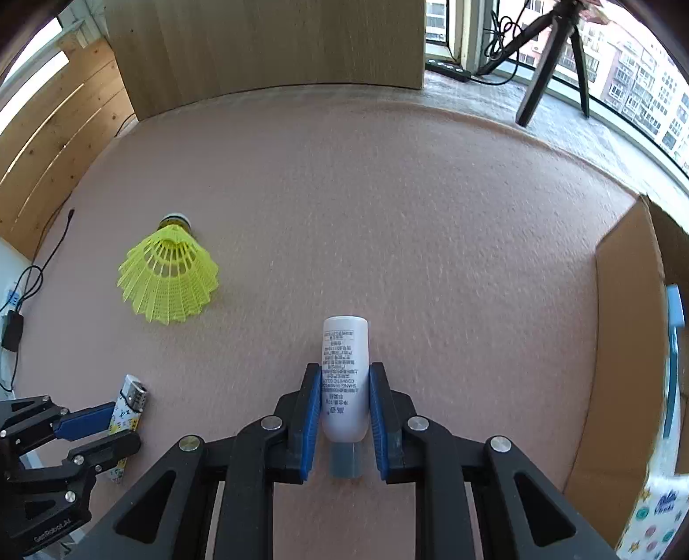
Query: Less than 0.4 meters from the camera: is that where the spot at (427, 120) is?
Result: Yes.
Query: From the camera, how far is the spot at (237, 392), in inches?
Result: The depth is 5.0 inches.
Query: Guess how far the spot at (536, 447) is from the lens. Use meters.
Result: I'd say 0.093 meters.
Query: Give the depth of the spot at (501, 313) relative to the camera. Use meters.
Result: Somewhere near 0.128 meters.
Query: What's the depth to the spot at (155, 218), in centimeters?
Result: About 20.3 centimeters.
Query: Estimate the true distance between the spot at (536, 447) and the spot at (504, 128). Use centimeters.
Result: Estimated: 25.7 centimeters.
